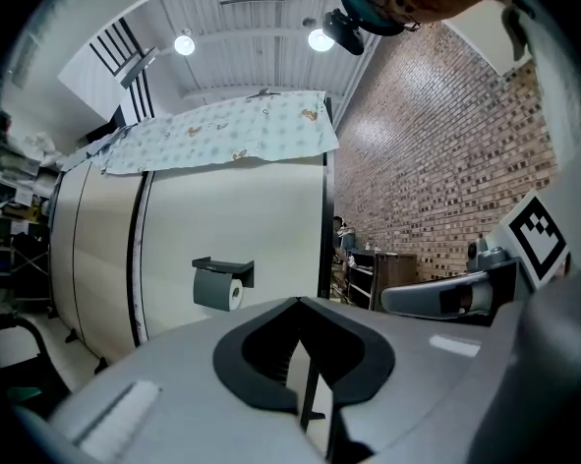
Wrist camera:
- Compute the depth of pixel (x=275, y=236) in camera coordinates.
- Estimated at 49.6 centimeters.
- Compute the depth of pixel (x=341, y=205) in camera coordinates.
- Estimated at 453.9 centimeters.
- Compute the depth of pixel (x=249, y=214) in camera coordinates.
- Estimated at 51.5 centimeters.
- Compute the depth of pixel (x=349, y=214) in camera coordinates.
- Estimated at 387.4 centimeters.
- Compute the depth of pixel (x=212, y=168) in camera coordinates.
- Estimated at 55.8 centimeters.
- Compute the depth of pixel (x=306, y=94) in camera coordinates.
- Estimated at 53.4 centimeters.
